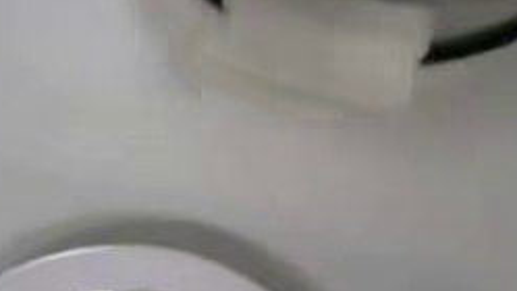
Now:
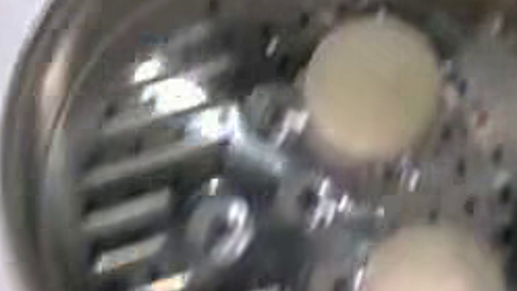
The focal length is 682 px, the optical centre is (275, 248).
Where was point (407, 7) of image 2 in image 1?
out of view
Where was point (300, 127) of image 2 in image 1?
out of view
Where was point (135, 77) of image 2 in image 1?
out of view
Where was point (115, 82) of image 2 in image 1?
out of view
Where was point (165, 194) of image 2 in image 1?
out of view
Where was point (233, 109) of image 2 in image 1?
out of view
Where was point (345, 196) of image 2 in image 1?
out of view
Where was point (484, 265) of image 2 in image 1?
out of view
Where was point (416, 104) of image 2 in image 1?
out of view
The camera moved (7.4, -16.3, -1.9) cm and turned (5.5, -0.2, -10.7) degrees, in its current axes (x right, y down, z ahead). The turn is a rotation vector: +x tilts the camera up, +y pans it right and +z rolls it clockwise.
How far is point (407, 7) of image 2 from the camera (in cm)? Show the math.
In image 1: out of view, so can't triangulate
Estimated depth ≈ 40.7 cm
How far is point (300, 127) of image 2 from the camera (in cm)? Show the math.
In image 1: out of view, so can't triangulate
Estimated depth ≈ 38.9 cm
